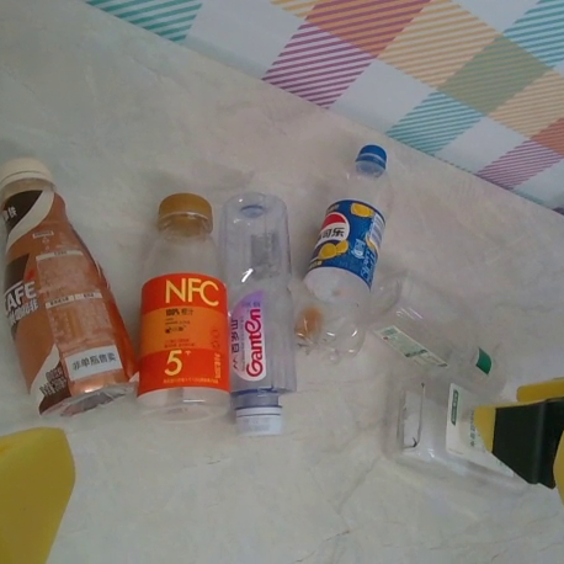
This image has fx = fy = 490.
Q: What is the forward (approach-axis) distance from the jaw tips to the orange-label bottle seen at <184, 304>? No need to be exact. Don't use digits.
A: One hundred ninety-eight millimetres
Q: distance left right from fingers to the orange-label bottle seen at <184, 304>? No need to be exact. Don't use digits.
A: Eighty millimetres to the left
